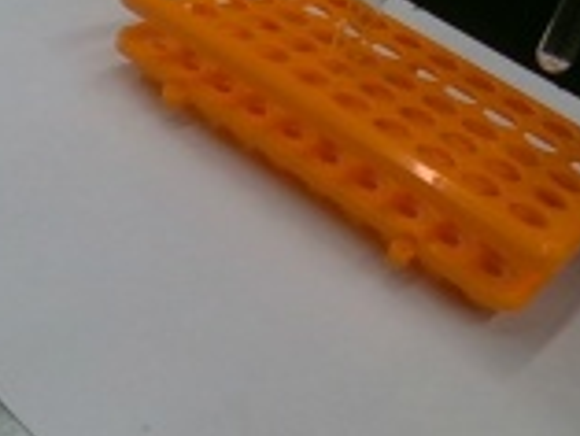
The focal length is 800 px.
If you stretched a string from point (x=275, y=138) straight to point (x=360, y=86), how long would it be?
1.8 inches
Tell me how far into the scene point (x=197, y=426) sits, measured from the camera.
10.1 inches
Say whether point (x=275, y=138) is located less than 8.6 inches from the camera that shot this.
Nope
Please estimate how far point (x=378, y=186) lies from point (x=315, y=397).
4.6 inches
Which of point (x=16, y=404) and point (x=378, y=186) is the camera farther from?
Point (x=378, y=186)
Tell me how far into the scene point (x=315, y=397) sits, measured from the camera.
11.1 inches
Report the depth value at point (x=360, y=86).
14.8 inches
